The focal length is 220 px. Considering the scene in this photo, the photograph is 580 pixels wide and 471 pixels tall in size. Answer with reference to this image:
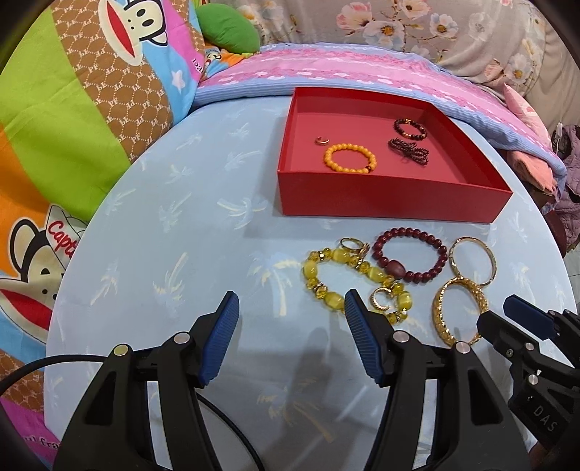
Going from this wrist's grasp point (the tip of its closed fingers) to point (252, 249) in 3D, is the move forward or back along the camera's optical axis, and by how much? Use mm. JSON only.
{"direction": "forward", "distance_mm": 49}

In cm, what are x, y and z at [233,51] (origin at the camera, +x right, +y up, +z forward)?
(-21.7, 70.9, 62.3)

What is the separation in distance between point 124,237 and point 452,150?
0.43m

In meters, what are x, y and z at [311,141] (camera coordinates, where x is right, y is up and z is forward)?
(0.028, 0.122, 0.270)

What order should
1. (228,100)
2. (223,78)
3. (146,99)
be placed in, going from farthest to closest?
(223,78) → (228,100) → (146,99)

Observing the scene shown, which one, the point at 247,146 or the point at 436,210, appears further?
the point at 247,146

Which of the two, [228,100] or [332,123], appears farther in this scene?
[228,100]

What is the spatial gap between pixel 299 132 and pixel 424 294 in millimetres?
254

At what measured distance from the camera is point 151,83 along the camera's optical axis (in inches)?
10.44

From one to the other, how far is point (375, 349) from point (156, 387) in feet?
0.49

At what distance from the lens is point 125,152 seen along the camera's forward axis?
0.831ft

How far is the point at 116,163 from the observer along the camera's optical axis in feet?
0.80

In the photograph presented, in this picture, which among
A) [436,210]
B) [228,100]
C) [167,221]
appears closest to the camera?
[436,210]

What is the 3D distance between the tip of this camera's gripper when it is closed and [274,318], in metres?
0.03

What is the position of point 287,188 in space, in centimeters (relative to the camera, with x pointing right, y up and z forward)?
(-0.2, 3.6, 16.9)

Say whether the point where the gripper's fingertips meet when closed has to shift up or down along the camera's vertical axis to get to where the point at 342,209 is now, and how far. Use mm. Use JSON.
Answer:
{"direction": "up", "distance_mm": 56}

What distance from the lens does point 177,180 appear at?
0.24 meters

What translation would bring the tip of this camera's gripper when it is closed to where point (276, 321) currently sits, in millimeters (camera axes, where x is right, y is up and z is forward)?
(-9, -23, 12)

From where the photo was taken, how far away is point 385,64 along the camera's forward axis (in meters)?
0.58

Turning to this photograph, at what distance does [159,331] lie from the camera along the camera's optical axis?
13.6 cm

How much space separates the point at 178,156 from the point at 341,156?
0.739 feet

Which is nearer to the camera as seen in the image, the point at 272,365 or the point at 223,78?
the point at 272,365

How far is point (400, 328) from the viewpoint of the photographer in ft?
0.43

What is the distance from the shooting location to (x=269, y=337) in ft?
0.45

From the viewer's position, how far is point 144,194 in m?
0.23

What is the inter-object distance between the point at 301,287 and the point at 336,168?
0.14 meters

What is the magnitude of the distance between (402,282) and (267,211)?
0.13 m
